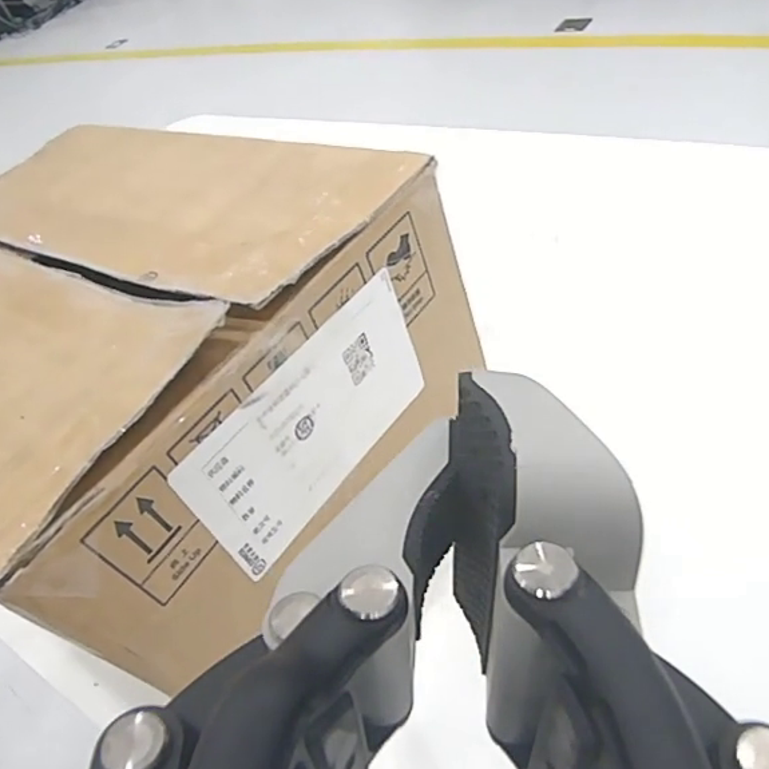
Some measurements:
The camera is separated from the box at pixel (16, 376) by 0.252 metres.
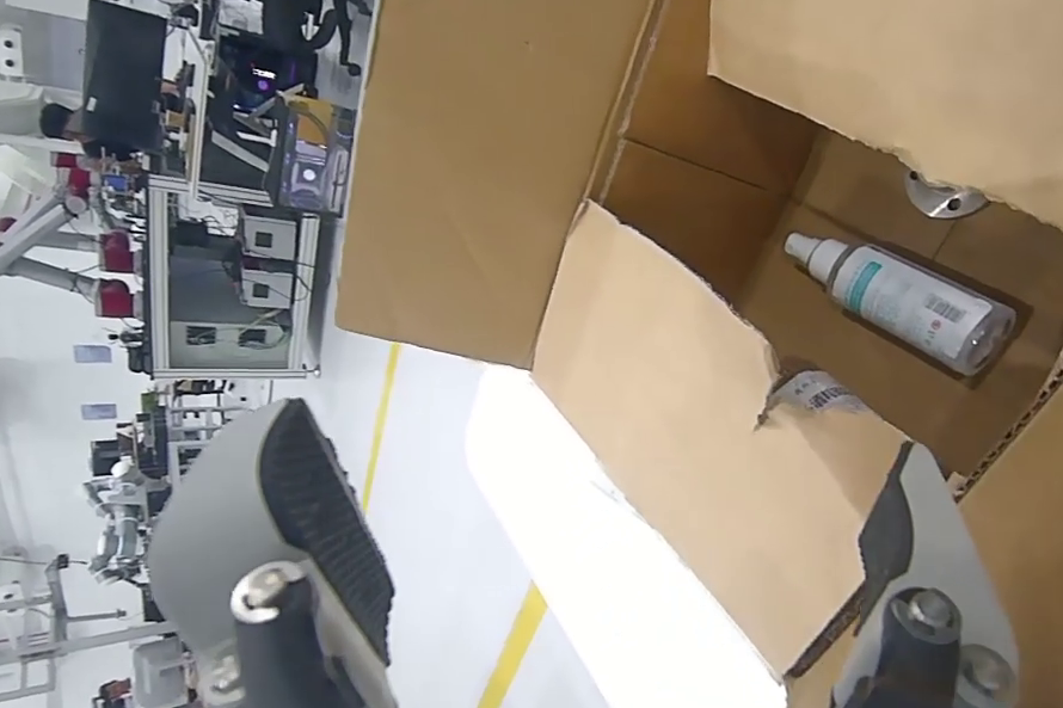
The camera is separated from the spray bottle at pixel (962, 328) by 0.285 metres.
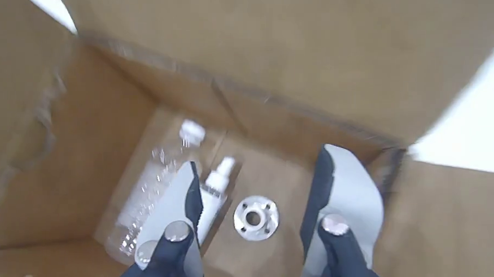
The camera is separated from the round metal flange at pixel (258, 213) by 0.332 metres.
